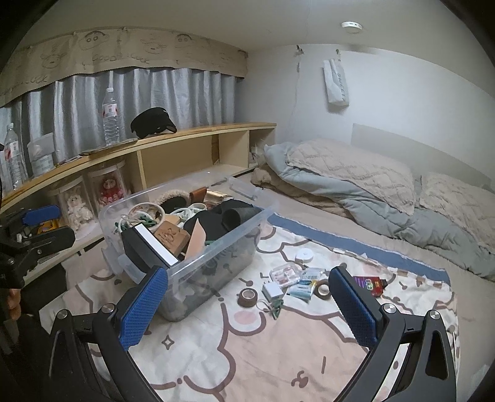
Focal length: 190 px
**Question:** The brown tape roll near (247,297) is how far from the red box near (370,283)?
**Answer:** About 0.323m

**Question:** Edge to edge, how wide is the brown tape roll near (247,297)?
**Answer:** About 0.043m

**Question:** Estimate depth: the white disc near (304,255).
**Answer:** About 0.548m

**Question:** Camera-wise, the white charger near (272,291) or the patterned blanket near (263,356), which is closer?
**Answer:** The patterned blanket

